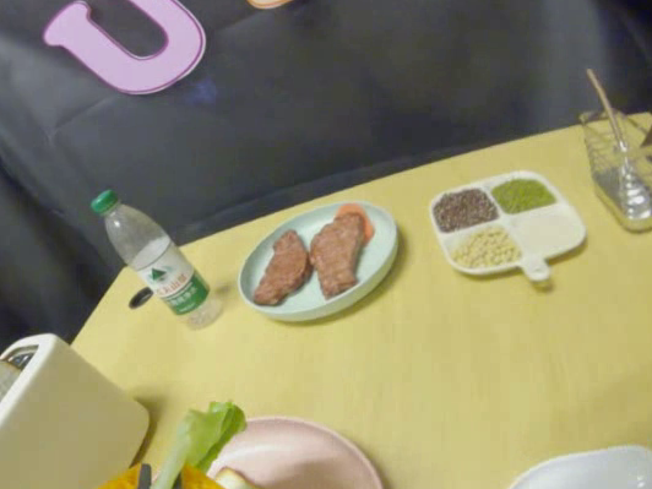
Operator: Is it pixel x=292, y=291 or the pink plate at x=340, y=471 that's farther from the camera?
Robot: pixel x=292, y=291
Operator: What's the z-distance of pixel x=193, y=20 from the camera? [inches] Just the number.
Robot: 23.5
Operator: Under 50 in from the camera, pixel x=313, y=61?
Robot: yes
Operator: How far away from the viewer does pixel x=166, y=217 sit? [inches] Just the number.
Robot: 32.7
Operator: What's the camera's distance to pixel x=38, y=378? [inches] Just the number.
Robot: 9.7
